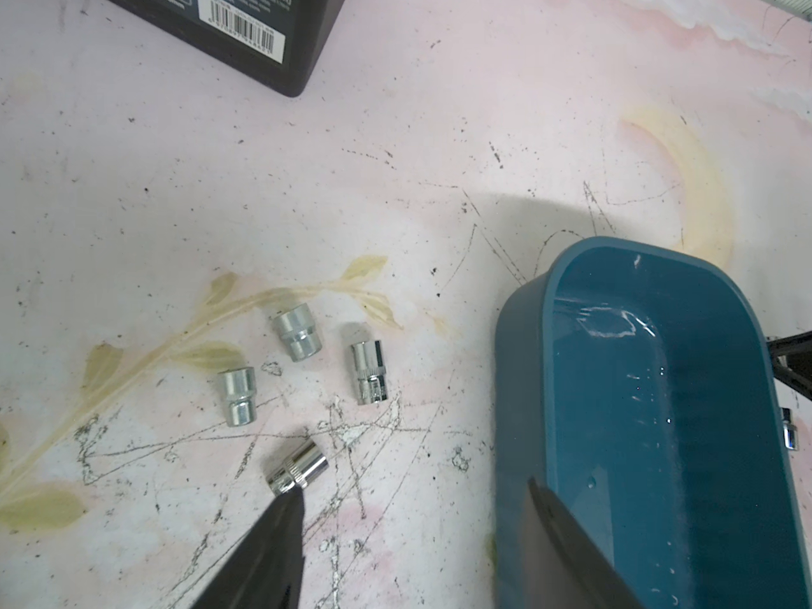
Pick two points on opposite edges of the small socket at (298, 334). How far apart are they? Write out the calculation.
True span ≈ 2.3 cm
Edge pixels: (288, 311), (308, 357)
Apparent span = √((308 − 288)² + (357 − 311)²) = 50 px
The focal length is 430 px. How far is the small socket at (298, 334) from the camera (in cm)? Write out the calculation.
Depth = focal length × true span ÷ apparent span = 430 × 2.3 ÷ 50 = 19.8 cm
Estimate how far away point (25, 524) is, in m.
0.165
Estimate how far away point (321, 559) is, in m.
0.201
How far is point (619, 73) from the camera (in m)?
0.380
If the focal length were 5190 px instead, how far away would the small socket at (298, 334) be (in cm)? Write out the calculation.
Depth = focal length × true span ÷ apparent span = 5190 × 2.3 ÷ 50 = 238.7 cm
